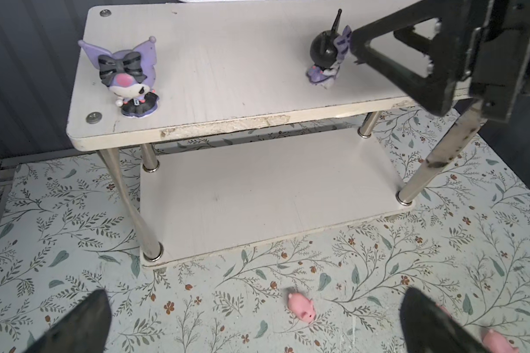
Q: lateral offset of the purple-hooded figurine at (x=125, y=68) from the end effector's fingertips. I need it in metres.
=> 0.089 metres left
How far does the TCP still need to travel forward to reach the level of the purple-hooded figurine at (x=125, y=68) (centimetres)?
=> Roughly 14.5 centimetres
